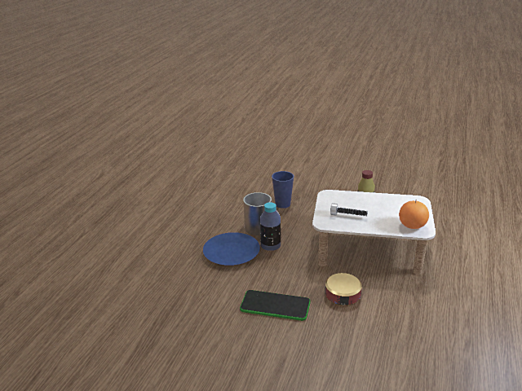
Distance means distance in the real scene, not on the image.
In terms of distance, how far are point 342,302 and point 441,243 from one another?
15.27 inches

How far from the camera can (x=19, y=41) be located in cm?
356.6

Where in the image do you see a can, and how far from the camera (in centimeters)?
(342, 289), 128.1 centimeters

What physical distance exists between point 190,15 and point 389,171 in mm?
2797

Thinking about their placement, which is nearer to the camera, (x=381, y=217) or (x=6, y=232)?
(x=381, y=217)

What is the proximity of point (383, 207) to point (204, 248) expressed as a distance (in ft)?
1.59

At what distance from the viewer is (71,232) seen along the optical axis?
158.0cm

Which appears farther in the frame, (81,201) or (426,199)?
(81,201)

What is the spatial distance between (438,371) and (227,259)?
1.923 feet

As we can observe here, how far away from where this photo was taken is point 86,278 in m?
1.40

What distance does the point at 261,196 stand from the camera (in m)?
1.57

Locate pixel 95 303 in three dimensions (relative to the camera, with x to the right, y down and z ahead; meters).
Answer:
(-0.390, 0.255, 1.310)

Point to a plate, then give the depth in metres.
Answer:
[231,248], 1.487 metres

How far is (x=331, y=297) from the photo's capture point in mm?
1286

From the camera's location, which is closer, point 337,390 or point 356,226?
point 337,390

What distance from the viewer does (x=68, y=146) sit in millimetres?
2107

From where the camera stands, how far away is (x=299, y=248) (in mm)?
1488

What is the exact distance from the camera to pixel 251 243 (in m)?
1.49

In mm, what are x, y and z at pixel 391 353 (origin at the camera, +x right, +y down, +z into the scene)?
(271, 328, 1154)
